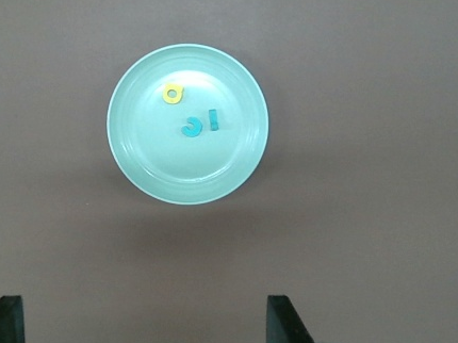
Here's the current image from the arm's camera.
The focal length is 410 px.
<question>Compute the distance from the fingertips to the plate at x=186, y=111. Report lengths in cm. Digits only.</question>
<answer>37.4</answer>
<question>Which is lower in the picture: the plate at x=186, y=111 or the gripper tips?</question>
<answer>the gripper tips</answer>
